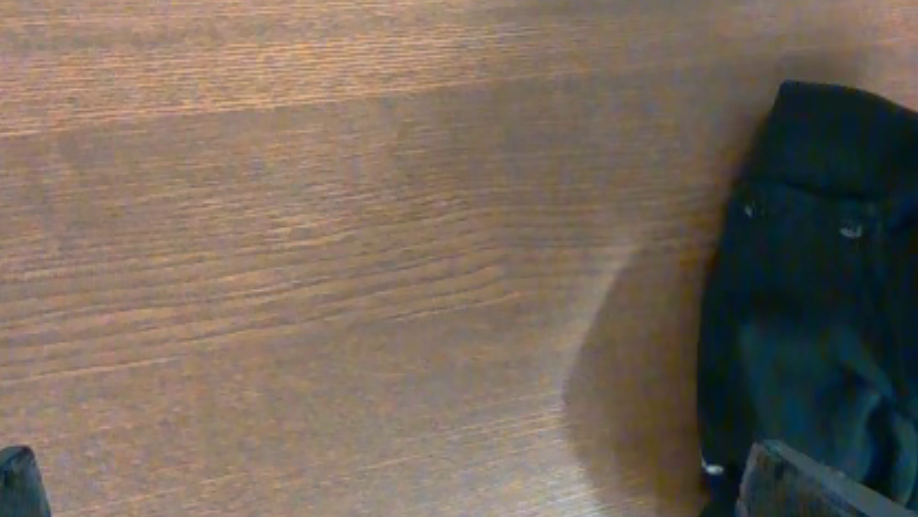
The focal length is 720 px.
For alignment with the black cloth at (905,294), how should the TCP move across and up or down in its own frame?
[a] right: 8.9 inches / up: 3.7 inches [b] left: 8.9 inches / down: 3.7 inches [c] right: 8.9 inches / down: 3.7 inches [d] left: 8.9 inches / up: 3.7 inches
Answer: c
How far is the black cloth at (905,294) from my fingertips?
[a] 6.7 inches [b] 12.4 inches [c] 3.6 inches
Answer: b
